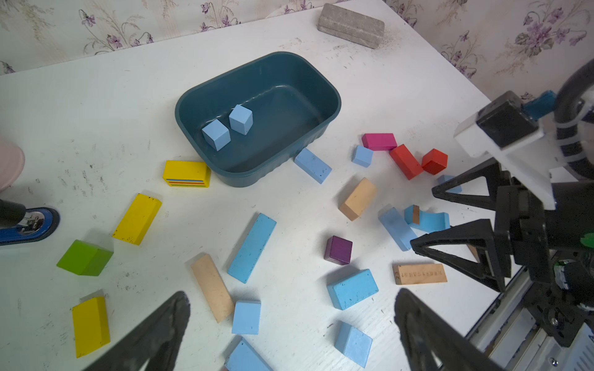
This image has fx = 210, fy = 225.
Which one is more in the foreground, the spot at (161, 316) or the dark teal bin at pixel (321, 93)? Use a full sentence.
Comparing how far the spot at (161, 316) and the dark teal bin at pixel (321, 93) are from the camera, the nearer is the spot at (161, 316).
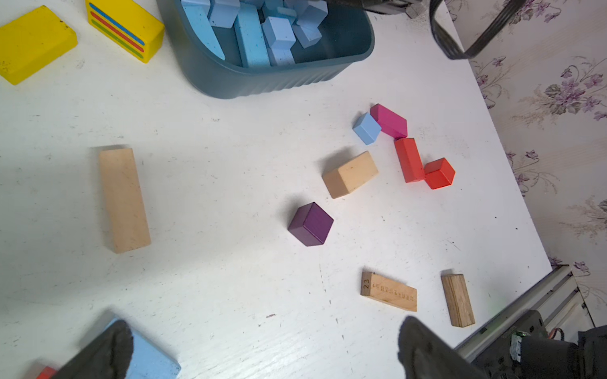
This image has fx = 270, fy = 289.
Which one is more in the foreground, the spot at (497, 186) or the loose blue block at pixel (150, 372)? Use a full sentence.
Comparing how far the spot at (497, 186) and the loose blue block at pixel (150, 372) are from the camera, the nearer is the loose blue block at pixel (150, 372).
